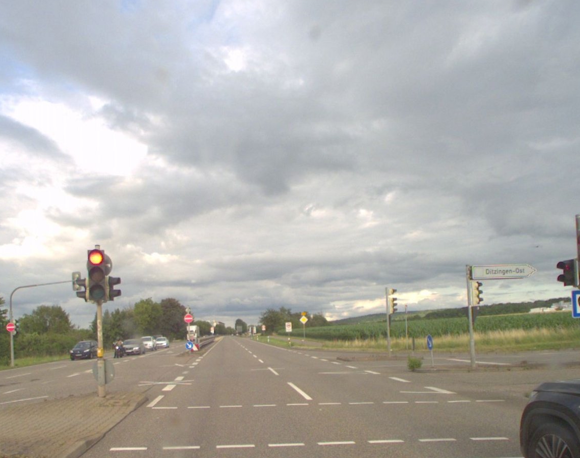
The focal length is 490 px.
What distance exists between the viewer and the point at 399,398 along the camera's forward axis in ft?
36.9

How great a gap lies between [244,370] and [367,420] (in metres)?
12.3

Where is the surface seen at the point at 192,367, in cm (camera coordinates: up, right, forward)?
(-637, -460, 2219)

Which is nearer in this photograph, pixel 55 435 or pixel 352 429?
pixel 55 435

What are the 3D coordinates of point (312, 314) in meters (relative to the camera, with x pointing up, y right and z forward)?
(-7.94, 1.96, 46.43)

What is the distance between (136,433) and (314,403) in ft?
14.3

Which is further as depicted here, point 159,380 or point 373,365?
point 373,365

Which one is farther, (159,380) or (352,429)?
(159,380)

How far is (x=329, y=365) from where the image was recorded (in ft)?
75.1

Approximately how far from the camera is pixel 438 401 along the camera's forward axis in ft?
34.8

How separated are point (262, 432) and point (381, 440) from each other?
1.73 m

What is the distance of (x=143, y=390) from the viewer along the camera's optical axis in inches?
512

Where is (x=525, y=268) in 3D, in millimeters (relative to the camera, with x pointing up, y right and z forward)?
(-1629, 8567, 19830)

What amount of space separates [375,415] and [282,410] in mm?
1740

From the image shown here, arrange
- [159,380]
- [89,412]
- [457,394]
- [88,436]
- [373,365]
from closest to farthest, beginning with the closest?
1. [88,436]
2. [89,412]
3. [457,394]
4. [159,380]
5. [373,365]

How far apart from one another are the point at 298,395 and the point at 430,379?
6137 millimetres

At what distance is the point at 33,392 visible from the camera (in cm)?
1305

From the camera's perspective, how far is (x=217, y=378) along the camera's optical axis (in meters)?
16.2

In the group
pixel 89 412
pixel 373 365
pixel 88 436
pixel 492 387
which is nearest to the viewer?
pixel 88 436

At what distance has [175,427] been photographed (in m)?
7.47

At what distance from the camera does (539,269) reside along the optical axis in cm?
1995

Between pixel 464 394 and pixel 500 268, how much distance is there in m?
8.75

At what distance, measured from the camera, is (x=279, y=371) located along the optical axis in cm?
1937
